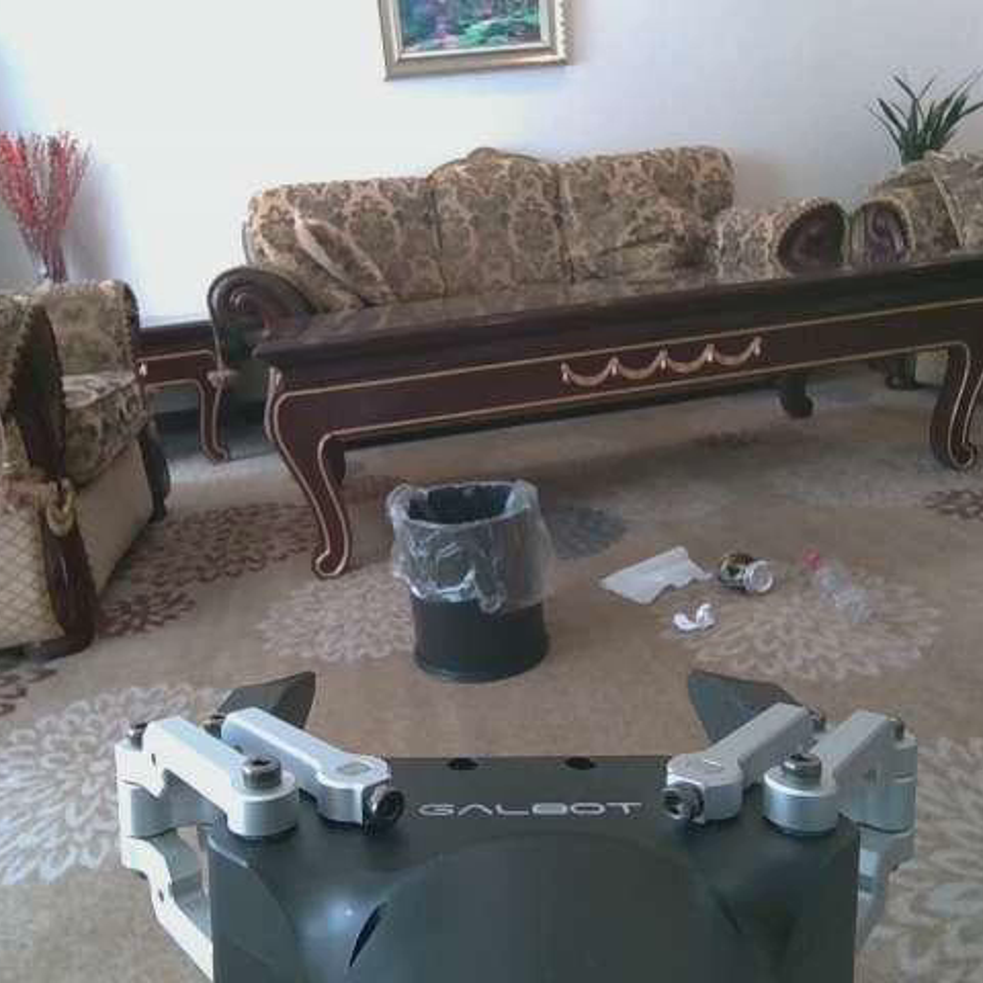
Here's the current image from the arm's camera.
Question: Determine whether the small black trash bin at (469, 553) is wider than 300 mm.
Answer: No

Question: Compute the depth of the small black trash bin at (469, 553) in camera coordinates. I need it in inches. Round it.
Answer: Roughly 48 in

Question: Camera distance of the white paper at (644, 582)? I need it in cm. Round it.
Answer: Roughly 153 cm

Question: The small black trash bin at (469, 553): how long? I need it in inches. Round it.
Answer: Roughly 13 in

